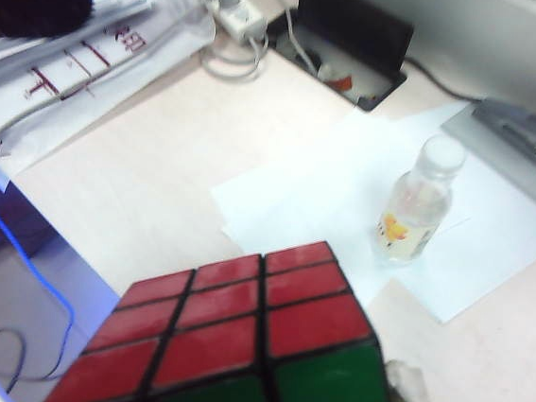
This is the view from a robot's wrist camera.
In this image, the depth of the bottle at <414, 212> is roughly 0.456 m.
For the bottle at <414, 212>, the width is 0.061 m.
